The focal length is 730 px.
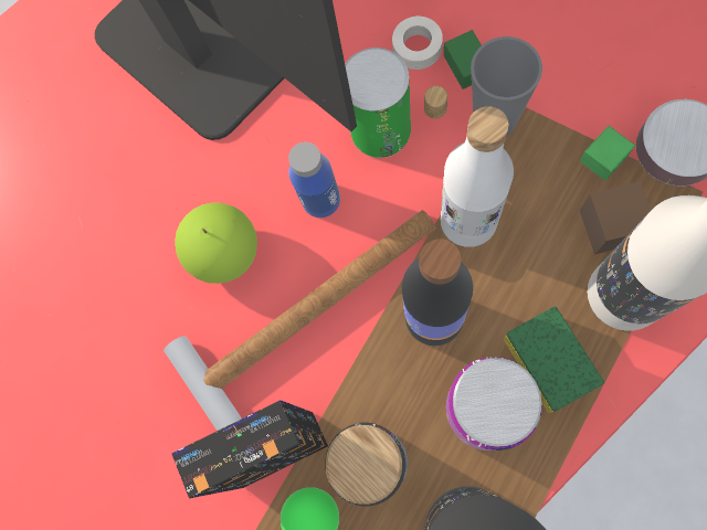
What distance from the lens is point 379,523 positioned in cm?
70.3

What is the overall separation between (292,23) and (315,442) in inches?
13.91

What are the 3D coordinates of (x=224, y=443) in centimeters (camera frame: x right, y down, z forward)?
(-9.9, 13.7, 55.9)

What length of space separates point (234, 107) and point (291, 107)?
0.06 metres

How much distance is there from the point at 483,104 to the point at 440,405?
0.984ft

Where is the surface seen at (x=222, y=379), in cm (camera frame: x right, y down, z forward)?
(-13.1, 11.4, 72.8)

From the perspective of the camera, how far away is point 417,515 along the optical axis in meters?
0.70

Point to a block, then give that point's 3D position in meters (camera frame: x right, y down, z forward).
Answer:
(462, 56), at (0.118, -0.225, 0.788)

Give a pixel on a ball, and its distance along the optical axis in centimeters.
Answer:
(309, 510), 66.0 centimeters

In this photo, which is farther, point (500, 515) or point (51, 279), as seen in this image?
point (51, 279)

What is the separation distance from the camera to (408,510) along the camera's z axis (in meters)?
0.70

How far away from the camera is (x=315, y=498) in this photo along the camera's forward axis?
0.67 metres

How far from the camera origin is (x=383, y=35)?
83.6 centimetres

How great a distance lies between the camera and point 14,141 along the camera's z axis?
2.770 ft

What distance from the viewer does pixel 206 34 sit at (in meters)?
0.85

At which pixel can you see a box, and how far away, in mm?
(249, 449), 556 mm

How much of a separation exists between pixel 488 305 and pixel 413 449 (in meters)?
0.16

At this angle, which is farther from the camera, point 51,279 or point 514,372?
point 51,279

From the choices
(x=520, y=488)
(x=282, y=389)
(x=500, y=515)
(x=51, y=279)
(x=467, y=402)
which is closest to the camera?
(x=500, y=515)

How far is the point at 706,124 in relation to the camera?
0.74 m
